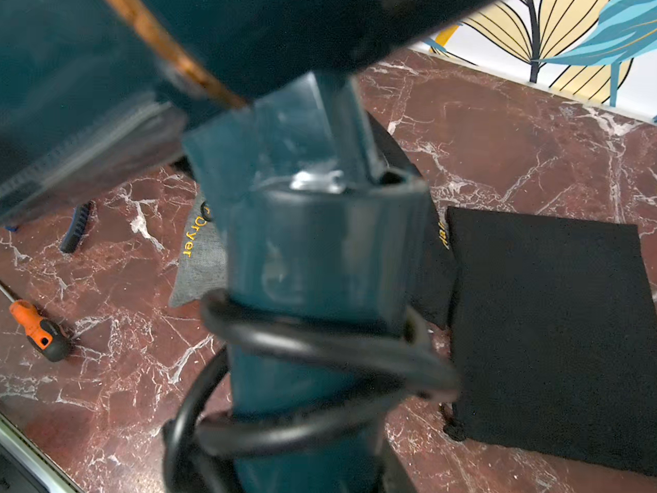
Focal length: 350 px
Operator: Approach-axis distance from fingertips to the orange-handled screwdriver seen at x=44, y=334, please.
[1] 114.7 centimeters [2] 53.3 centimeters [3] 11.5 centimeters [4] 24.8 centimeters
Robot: [4] 24.8 centimeters
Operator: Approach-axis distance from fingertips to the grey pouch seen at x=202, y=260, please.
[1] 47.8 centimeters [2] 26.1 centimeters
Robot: [2] 26.1 centimeters
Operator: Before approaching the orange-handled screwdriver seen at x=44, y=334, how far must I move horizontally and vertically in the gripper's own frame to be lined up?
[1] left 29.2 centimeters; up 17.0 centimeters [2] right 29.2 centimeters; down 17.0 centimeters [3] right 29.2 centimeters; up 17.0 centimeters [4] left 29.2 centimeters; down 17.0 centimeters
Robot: [4] left 29.2 centimeters; down 17.0 centimeters
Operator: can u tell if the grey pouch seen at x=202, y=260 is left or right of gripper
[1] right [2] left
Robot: [2] left
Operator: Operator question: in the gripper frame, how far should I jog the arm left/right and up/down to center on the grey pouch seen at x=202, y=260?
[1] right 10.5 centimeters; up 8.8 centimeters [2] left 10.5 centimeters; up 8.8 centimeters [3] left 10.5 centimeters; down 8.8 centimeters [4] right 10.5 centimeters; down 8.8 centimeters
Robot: [3] left 10.5 centimeters; down 8.8 centimeters
